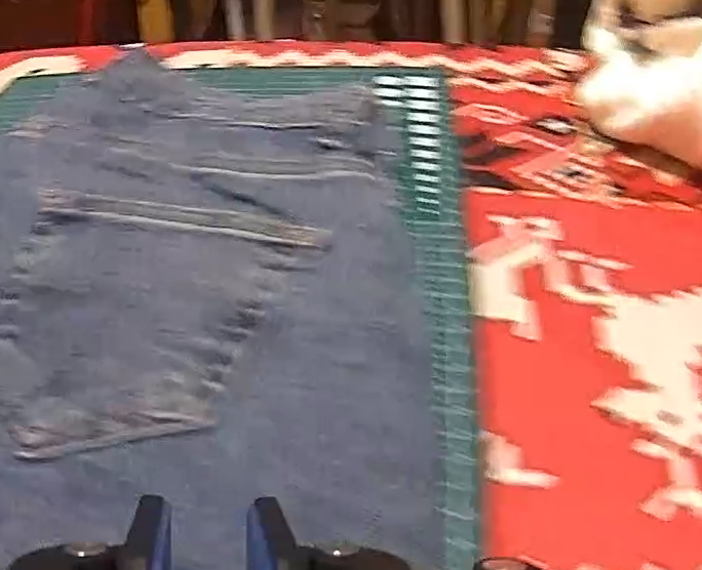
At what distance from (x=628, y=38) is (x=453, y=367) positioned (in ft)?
0.977

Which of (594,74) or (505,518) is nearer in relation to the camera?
(505,518)

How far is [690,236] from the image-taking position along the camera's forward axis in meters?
0.326

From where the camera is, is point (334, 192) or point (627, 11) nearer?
point (334, 192)

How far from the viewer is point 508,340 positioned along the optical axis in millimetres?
270

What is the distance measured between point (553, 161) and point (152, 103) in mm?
203

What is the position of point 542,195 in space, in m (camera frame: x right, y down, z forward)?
(0.092, -0.042, 0.353)

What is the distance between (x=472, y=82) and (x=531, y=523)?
324mm

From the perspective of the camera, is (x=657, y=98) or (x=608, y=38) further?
(x=608, y=38)

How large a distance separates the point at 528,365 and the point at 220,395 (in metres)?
0.107

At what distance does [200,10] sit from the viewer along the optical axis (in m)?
1.634

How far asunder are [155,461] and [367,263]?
10.7cm

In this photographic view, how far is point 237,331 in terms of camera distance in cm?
24.6

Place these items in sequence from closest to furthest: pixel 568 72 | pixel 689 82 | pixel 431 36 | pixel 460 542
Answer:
pixel 460 542, pixel 689 82, pixel 568 72, pixel 431 36

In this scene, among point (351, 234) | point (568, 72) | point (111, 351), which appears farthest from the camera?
point (568, 72)

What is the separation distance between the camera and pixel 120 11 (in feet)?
5.385

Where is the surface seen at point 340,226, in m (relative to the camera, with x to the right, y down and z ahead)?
(-0.004, -0.022, 0.288)

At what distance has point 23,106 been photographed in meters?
0.446

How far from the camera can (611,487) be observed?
217 mm

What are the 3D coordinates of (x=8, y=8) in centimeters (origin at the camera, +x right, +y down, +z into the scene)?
(-80.4, -69.2, 163.8)

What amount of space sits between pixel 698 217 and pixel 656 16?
143mm

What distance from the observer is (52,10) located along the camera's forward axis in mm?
1629

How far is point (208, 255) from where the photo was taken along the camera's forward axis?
0.274m
